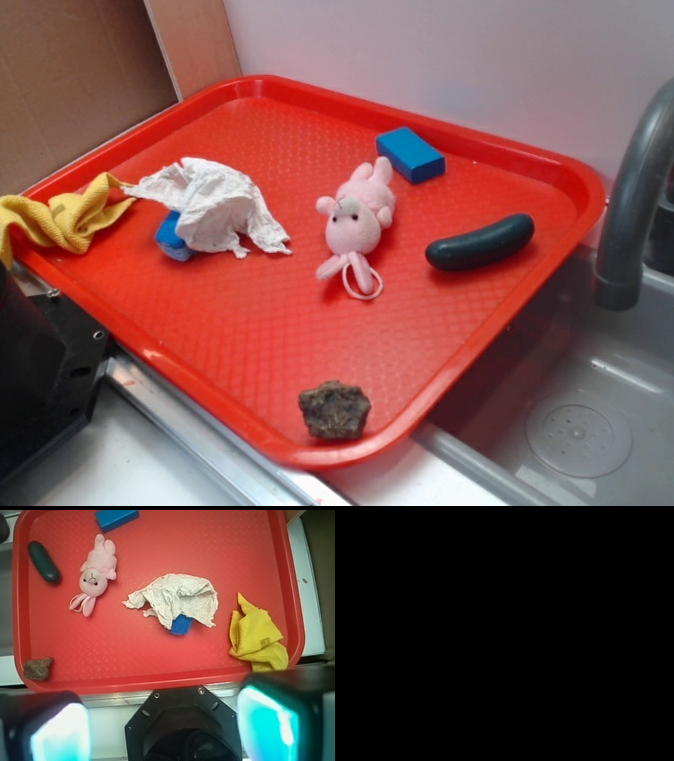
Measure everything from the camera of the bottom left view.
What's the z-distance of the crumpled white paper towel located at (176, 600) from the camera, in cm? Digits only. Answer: 27.5
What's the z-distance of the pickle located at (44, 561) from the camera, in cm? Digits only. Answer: 29.2
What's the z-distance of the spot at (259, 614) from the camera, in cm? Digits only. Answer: 28.8
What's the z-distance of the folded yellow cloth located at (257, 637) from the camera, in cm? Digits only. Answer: 28.4
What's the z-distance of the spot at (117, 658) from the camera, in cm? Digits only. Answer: 29.8
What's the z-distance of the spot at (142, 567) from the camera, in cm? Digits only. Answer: 30.4
